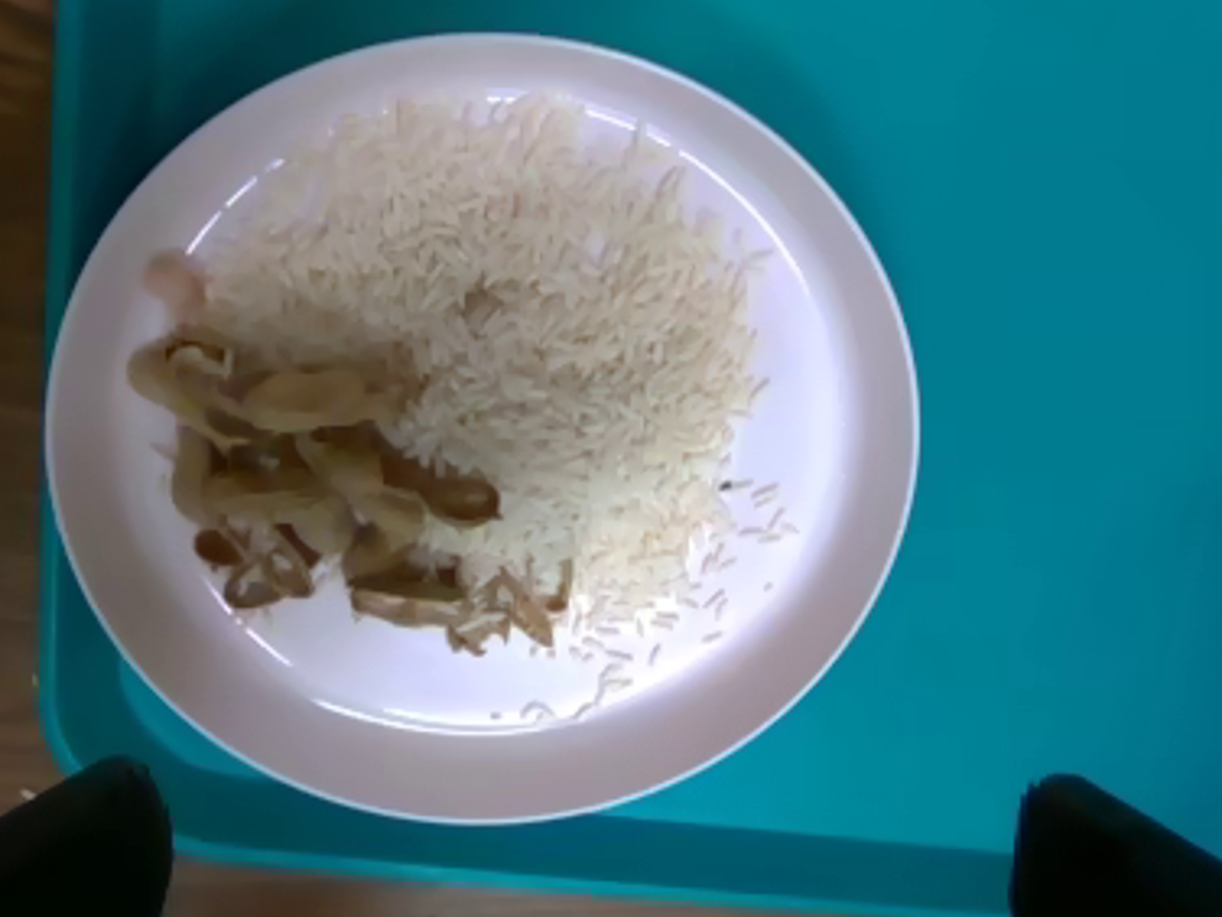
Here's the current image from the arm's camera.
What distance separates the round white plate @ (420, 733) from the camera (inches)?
10.6 inches
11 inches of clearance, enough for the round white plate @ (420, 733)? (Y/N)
Y
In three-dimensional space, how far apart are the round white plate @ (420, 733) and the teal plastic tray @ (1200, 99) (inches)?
9.2 inches
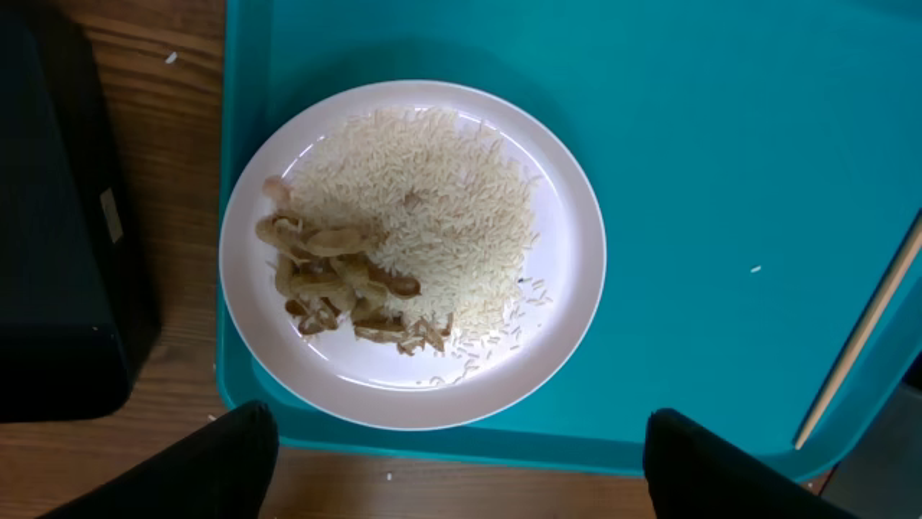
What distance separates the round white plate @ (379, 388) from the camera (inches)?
10.6 inches
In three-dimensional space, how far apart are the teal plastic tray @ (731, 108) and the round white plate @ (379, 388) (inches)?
9.3 inches
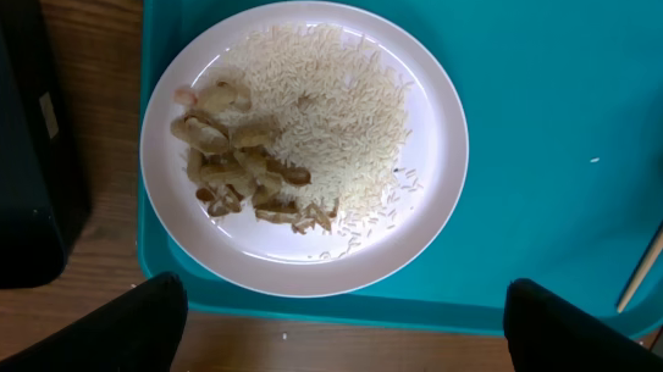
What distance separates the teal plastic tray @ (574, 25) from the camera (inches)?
9.0 inches
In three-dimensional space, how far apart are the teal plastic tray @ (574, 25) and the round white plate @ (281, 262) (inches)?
9.2 inches
